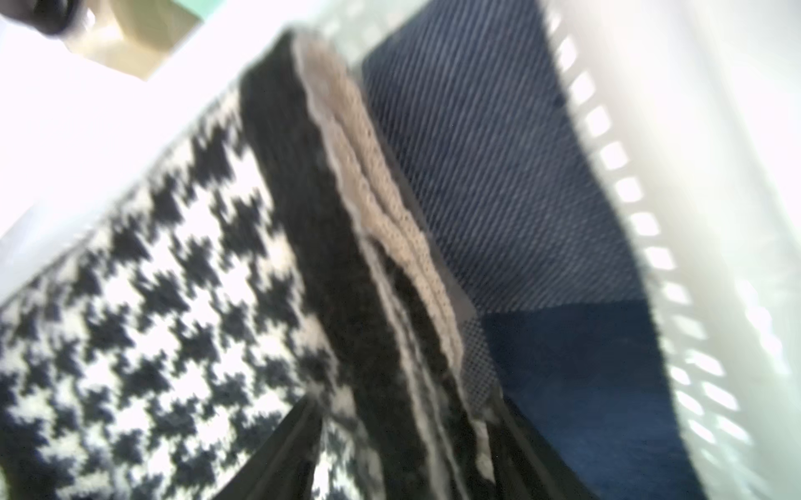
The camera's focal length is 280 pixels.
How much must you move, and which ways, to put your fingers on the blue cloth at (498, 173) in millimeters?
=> Right by 30 mm / up by 68 mm / forward by 25 mm
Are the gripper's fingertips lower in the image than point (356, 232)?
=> Yes
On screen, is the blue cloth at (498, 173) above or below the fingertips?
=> Above
